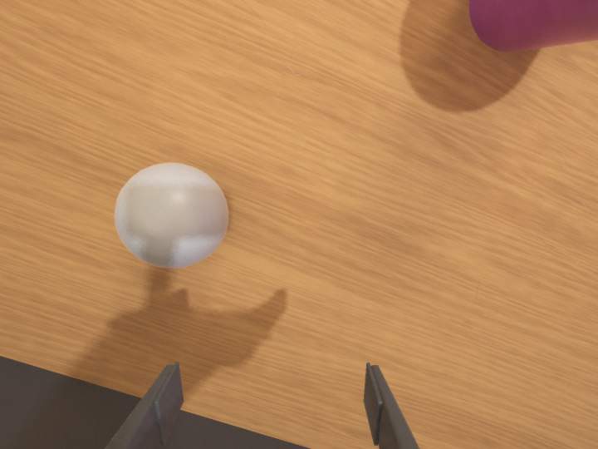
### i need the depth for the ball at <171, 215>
About 0.138 metres

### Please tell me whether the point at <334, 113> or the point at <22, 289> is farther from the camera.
The point at <22, 289>

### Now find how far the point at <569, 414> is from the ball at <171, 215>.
About 0.340 metres

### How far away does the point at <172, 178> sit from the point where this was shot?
About 0.144 metres

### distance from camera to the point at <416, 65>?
About 0.169 metres

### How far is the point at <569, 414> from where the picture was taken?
About 0.248 metres

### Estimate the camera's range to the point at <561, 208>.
About 0.195 metres

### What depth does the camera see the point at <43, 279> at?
About 0.207 metres

